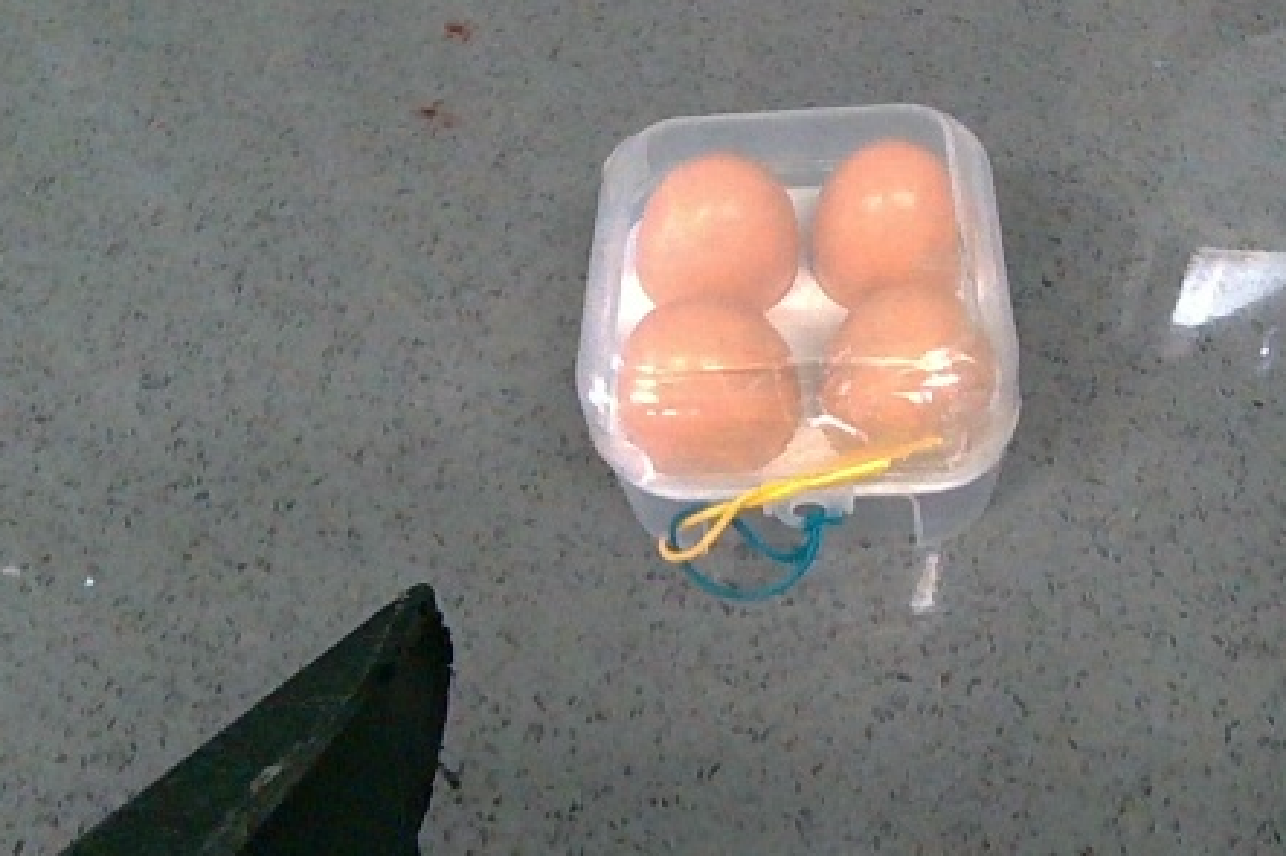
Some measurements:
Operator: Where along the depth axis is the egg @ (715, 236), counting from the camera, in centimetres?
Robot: Maybe 27.8 centimetres.
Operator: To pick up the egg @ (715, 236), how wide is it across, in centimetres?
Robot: Around 3.9 centimetres across.
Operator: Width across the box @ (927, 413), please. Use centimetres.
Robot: Somewhere near 9.6 centimetres.
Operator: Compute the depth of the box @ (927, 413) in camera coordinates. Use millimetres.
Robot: Maybe 255 millimetres.
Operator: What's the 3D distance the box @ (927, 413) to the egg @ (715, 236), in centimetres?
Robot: I'd say 6.8 centimetres.
